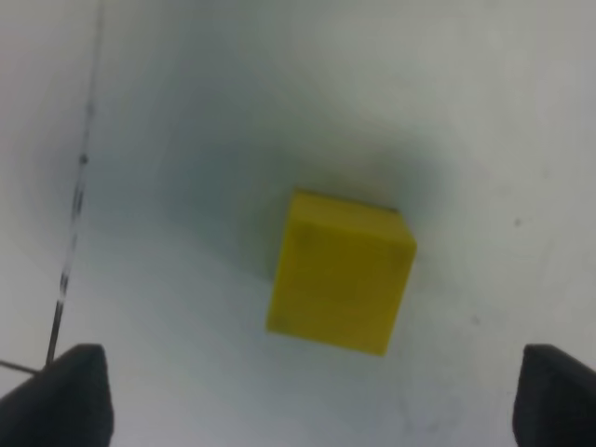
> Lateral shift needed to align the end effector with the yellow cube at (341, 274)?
0.7 cm to the right.
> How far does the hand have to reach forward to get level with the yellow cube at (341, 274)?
3.0 cm.
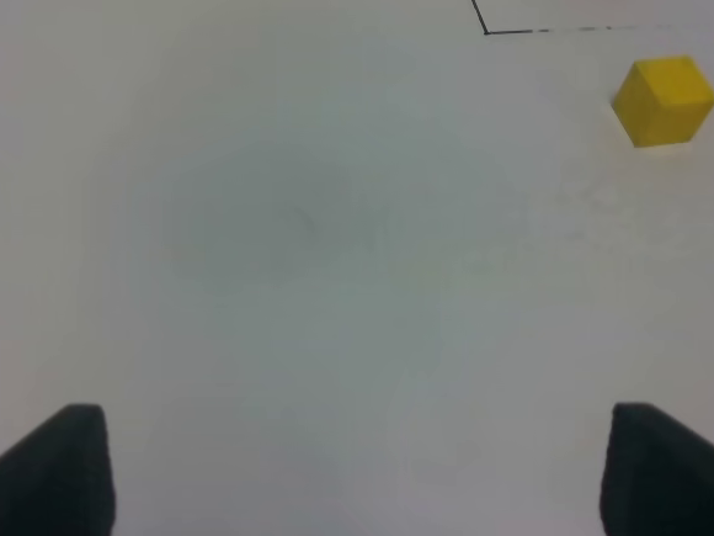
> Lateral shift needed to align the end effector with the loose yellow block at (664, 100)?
18.1 cm to the right.
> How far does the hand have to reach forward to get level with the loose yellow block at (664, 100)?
32.6 cm.
